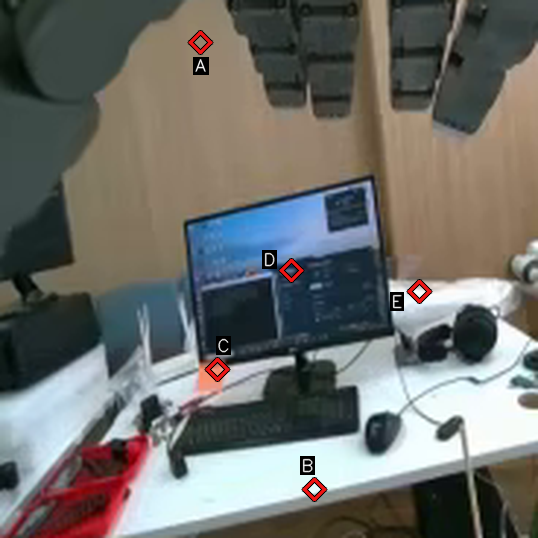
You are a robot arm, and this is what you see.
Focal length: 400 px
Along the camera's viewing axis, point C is 112.9cm out.
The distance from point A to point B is 261.1cm.
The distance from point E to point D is 36.7cm.
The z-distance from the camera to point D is 109.1cm.
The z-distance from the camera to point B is 74.2cm.
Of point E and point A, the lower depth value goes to point E.
